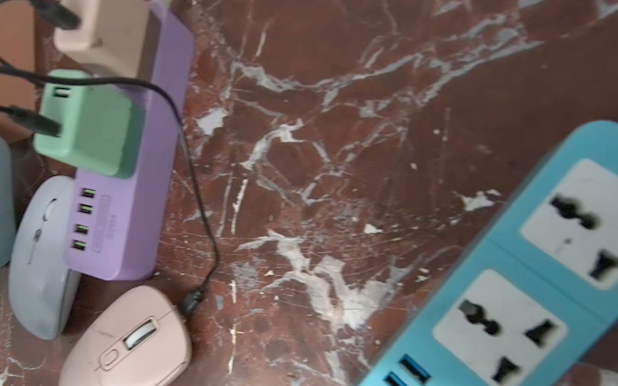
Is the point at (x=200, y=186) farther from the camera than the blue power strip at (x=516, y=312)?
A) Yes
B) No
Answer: A)
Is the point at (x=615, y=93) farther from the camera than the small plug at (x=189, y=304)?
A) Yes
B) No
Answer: B)
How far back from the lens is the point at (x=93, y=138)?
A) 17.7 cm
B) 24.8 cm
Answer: A)
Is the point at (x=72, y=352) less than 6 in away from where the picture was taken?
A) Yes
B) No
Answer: B)
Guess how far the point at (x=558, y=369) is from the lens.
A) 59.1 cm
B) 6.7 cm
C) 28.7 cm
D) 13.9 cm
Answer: D)
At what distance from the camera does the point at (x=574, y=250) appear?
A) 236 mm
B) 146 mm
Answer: B)
